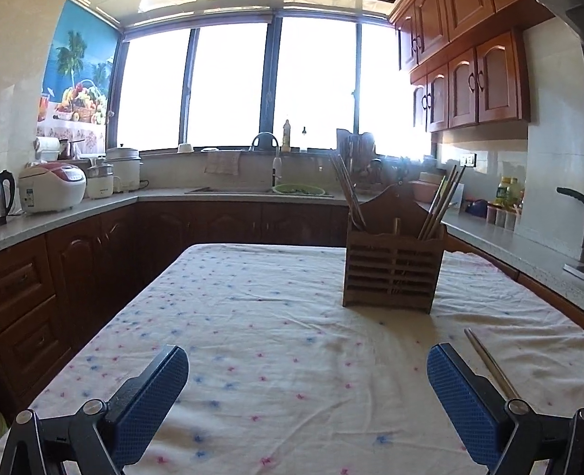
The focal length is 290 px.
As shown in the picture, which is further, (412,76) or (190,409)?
(412,76)

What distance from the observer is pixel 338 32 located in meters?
1.896

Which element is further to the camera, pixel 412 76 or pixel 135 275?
pixel 412 76

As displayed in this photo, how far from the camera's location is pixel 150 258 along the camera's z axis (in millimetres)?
1525

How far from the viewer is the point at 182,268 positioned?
550 millimetres

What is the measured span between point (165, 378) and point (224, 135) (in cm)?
223.5

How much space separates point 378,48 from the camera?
1917 millimetres

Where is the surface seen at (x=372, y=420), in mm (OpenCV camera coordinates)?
(68, 154, 205)

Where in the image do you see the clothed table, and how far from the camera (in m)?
(272,377), 0.262 m

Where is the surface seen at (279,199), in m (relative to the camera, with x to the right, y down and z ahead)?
(-0.066, -0.189, 1.458)

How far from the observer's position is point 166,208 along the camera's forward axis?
1.464m

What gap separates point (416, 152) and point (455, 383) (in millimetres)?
2279

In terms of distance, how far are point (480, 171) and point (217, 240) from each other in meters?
1.583

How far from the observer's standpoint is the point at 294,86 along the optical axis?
79.11 inches

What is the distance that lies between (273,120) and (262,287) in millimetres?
1853

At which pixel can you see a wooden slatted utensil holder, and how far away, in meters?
[390,269], 0.403 meters

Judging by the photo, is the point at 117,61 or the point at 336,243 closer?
the point at 336,243

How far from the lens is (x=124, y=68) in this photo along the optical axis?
6.274 ft

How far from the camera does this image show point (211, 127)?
2088mm

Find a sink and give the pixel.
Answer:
(267, 190)
